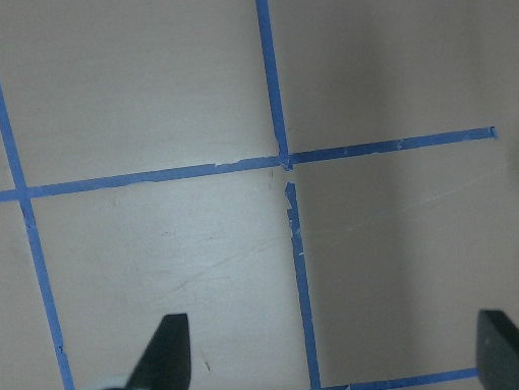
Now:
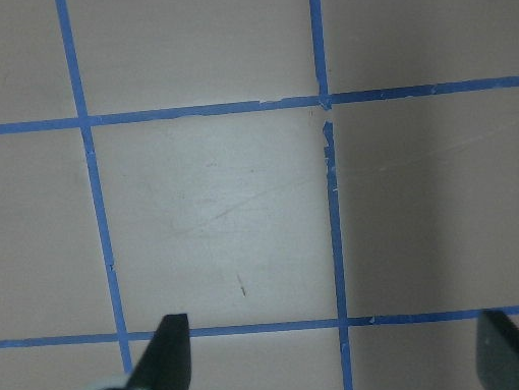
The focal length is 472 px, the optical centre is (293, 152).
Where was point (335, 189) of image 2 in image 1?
[301, 253]
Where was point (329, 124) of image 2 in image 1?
[291, 185]
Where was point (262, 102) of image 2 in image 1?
[217, 165]
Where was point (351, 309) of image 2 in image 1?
[325, 378]
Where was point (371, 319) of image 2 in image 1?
[347, 387]
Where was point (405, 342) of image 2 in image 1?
out of view
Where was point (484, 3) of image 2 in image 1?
[448, 54]
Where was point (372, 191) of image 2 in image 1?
[341, 254]
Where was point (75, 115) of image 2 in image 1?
[13, 187]
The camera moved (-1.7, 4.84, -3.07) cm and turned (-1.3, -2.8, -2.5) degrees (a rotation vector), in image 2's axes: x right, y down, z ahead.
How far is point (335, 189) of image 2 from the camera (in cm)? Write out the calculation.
In image 1: (301, 253)
Lens distortion: small
With the camera's turn undone = (301, 253) rotated by (1.3, 2.8, 2.5) degrees = (320, 243)
Shift in y = 243 - 189 = 54 px
Pixels from centre = 243 - 152 = 91 px
Depth = (focal length * move down - pixels from centre * move ahead) / shift = (472 * 4.84 - 91 * (-3.07)) / 54 = (2284.48 - (-279.37)) / 54 = 2563.85 / 54 = 47.5 cm
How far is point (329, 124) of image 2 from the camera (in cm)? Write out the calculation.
In image 1: (291, 185)
Lens distortion: small
With the camera's turn undone = (291, 185) rotated by (1.3, 2.8, 2.5) degrees = (313, 175)
Shift in y = 175 - 124 = 51 px
Pixels from centre = 175 - 152 = 23 px
Depth = (focal length * move down - pixels from centre * move ahead) / shift = (472 * 4.84 - 23 * (-3.07)) / 51 = (2284.48 - (-70.61)) / 51 = 2355.09 / 51 = 46.2 cm
